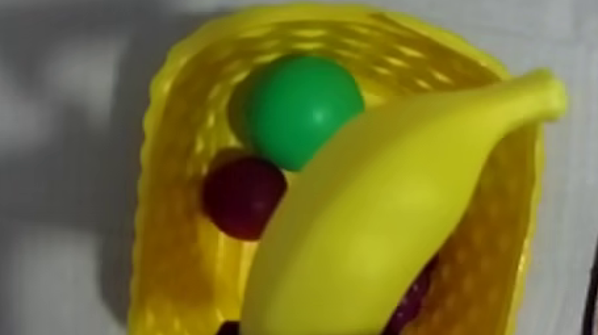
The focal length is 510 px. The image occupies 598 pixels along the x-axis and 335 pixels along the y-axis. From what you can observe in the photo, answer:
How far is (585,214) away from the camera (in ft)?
1.15

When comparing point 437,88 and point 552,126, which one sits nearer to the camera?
point 437,88

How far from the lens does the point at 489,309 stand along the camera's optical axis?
24.6 centimetres

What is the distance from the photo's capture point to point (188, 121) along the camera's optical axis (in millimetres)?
259

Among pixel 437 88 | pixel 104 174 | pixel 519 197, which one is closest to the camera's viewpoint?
pixel 519 197

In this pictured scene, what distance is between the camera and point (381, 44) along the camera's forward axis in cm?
25.2

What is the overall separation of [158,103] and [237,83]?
0.252ft

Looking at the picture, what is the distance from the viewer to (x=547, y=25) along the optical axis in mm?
340

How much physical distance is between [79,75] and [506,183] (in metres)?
0.27

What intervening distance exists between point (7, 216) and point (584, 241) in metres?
0.43

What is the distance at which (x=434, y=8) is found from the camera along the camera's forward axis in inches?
13.14

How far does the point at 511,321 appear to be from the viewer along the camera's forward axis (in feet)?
0.75

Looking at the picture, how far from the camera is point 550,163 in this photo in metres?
0.35

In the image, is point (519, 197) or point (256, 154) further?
point (256, 154)

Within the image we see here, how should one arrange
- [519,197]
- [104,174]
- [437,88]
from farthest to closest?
1. [104,174]
2. [437,88]
3. [519,197]

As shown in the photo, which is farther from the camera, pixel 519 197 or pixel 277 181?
pixel 277 181

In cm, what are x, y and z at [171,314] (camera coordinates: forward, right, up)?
(25.4, -6.7, -7.7)

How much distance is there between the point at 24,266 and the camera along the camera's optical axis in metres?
0.32

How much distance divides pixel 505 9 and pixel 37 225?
36.7 cm

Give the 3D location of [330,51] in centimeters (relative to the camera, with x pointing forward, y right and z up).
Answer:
(27.3, 1.7, 6.3)

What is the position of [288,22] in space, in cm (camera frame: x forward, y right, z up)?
(22.8, -0.5, 6.6)

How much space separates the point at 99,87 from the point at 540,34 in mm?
317

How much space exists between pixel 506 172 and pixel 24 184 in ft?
1.00
